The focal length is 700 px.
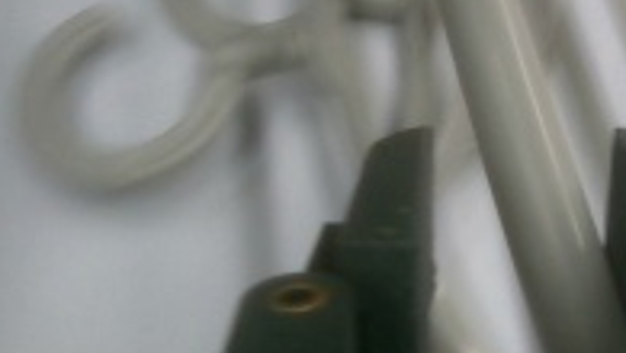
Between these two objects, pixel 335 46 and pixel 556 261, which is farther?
pixel 335 46

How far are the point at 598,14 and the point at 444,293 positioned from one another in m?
0.120

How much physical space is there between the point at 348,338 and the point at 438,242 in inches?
5.71

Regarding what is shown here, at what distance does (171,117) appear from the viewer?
22.6cm

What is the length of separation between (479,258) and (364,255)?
138mm

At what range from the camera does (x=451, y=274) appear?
206 millimetres

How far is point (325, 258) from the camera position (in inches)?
3.32

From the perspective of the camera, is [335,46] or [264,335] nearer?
[264,335]

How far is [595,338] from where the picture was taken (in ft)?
0.293

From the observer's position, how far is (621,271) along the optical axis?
9.1cm

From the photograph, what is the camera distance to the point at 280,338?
69mm

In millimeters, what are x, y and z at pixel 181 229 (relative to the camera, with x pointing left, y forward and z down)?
(36, 213, 15)

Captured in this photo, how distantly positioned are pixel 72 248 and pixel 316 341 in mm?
157

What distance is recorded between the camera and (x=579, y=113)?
8.86 inches

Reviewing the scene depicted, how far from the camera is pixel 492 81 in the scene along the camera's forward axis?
10.6cm

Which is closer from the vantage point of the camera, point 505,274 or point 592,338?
point 592,338

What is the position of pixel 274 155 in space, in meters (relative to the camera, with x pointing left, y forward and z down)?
(0.011, 0.221, -0.007)
